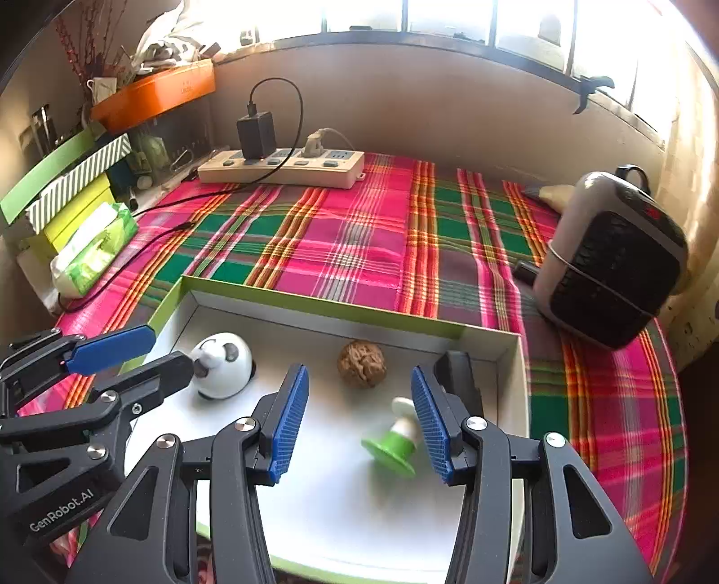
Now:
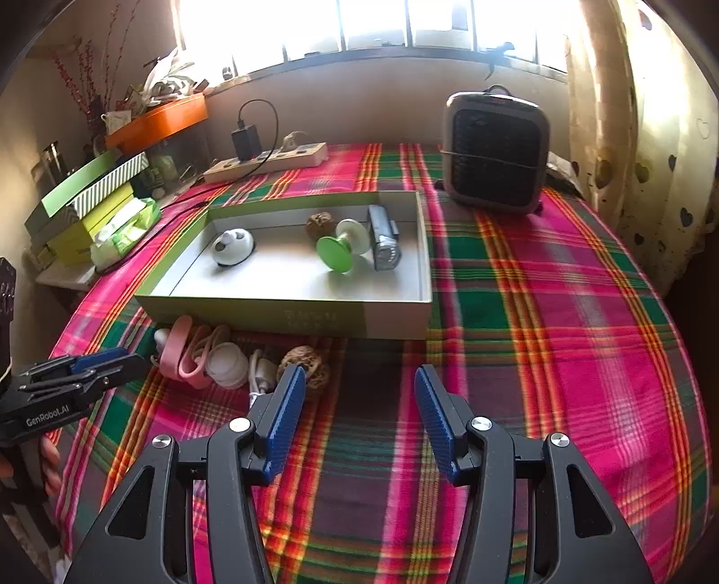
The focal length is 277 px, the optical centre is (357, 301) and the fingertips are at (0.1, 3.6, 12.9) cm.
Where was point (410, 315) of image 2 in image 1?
out of view
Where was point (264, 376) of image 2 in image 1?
out of view
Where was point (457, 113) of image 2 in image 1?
[599, 214]
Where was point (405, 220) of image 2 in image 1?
[484, 359]
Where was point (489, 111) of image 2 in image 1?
[638, 224]
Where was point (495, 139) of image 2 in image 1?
[626, 262]
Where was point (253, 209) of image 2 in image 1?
[255, 295]
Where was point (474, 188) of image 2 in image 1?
[573, 312]
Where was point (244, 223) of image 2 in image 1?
[240, 311]
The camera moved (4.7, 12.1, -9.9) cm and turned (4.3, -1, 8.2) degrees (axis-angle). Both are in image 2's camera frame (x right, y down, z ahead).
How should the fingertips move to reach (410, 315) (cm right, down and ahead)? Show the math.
Same point in image 1: out of view, so can't triangulate
Depth by eye ≈ 15.4 cm
Right of the camera = (x − centre x) × depth / focal length = (410 − 357) × 15.4 / 277 = 2.9 cm
Down from the camera = (y − centre y) × depth / focal length = (315 − 301) × 15.4 / 277 = 0.8 cm
From the fingertips = (right, down, depth) − fingertips = (2.9, 0.8, 15.4) − (0.1, 3.6, 12.9) = (2.8, -2.8, 2.5) cm
Between the fingers? no
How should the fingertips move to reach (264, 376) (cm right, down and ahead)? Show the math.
Same point in image 1: out of view, so can't triangulate
Depth by eye ≈ 15.3 cm
Right of the camera ≈ -5.5 cm
Down from the camera ≈ 4.4 cm
From the fingertips = (right, down, depth) − fingertips = (-5.5, 4.4, 15.3) − (0.1, 3.6, 12.9) = (-5.6, 0.8, 2.4) cm
Between the fingers? no
